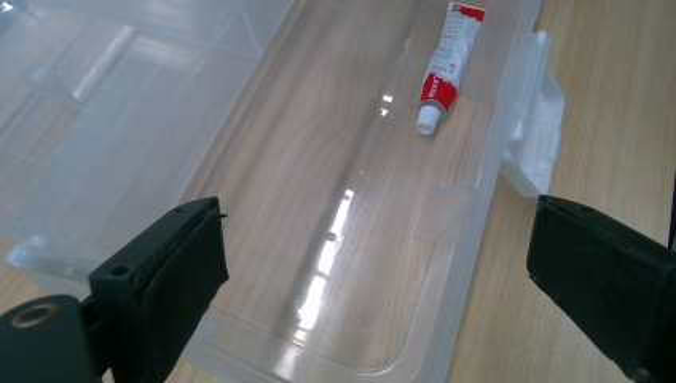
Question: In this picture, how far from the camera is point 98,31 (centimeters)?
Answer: I'd estimate 34.7 centimeters.

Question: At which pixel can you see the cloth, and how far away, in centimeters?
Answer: I can't find the cloth in this picture.

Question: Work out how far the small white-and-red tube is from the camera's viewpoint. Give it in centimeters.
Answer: I'd estimate 26.4 centimeters.

